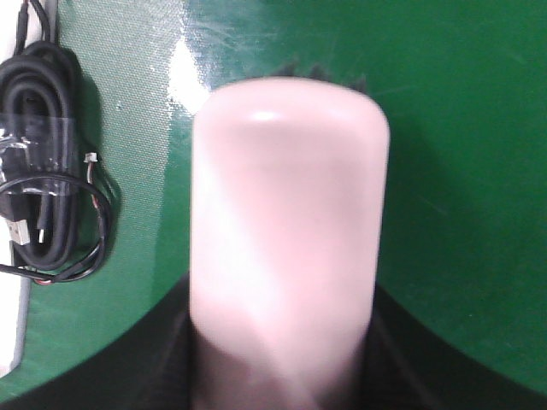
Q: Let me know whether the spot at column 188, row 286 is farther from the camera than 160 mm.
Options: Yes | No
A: No
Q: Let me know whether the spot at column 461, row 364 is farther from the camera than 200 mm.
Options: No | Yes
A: No
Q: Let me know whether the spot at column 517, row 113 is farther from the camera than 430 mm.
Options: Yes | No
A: No
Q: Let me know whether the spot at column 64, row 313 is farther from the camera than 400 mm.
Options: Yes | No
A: No
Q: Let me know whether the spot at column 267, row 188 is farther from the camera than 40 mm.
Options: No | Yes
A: Yes
